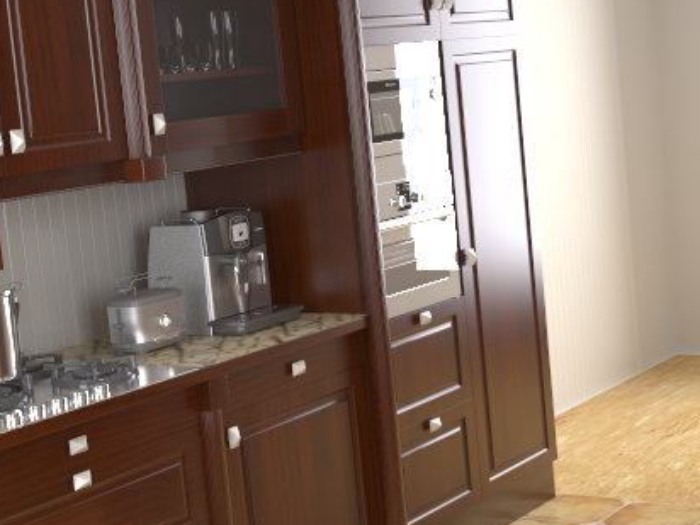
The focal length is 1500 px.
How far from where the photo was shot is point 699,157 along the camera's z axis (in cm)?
708

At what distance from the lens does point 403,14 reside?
4.28 m

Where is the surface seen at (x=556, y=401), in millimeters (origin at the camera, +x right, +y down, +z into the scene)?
(849, 574, 6265)

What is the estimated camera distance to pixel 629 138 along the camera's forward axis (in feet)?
22.6

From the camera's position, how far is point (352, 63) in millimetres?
3959

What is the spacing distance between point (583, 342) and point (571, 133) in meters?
0.89

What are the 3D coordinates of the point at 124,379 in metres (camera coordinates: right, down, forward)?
(-0.52, 0.27, 3.42)

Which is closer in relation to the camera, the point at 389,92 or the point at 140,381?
the point at 140,381

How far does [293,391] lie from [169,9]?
1.01 metres

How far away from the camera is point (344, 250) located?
408 centimetres

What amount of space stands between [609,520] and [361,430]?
1077 mm

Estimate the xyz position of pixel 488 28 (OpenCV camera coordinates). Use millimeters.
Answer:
(427, -726, 4671)

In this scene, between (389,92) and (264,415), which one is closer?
(264,415)

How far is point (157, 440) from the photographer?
3.41 meters

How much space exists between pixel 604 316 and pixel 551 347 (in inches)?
19.9

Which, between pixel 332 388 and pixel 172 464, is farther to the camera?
pixel 332 388

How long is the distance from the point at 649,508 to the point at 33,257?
7.10 ft

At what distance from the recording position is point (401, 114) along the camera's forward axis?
14.0 ft

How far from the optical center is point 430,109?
4.41m

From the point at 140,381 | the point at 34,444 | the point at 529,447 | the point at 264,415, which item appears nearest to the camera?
the point at 34,444

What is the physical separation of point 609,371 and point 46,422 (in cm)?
400

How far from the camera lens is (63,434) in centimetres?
317

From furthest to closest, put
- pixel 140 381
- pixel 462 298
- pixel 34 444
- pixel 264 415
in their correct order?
pixel 462 298 > pixel 264 415 > pixel 140 381 > pixel 34 444
